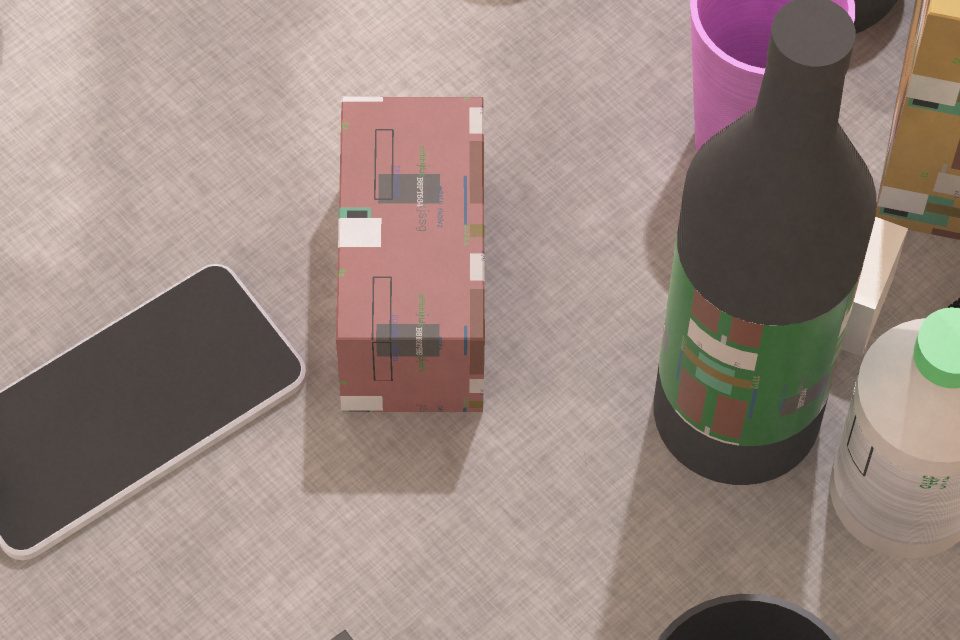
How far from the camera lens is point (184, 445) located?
124.8 cm

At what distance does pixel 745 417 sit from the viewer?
119.1 cm

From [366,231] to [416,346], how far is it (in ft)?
0.190

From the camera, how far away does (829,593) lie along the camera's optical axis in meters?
1.226

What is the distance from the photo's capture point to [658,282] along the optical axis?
1.299 meters

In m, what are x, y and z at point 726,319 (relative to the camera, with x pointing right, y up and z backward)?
(0.099, 0.000, -1.125)

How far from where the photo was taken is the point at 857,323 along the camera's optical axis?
1.258 meters

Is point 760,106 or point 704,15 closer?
point 760,106

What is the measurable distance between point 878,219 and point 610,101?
15.5cm

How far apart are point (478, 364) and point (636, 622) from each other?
13.1cm

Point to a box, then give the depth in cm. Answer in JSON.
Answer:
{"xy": [411, 255], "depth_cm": 122.3}

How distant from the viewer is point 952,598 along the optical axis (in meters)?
1.226

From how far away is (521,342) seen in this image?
4.211ft

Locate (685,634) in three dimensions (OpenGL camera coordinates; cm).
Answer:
(8.4, -12.8, -114.5)

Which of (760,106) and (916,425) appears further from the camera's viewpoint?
(916,425)

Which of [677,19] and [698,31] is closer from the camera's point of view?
[698,31]

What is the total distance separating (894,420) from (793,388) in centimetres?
4.7

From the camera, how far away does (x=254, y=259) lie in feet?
4.274
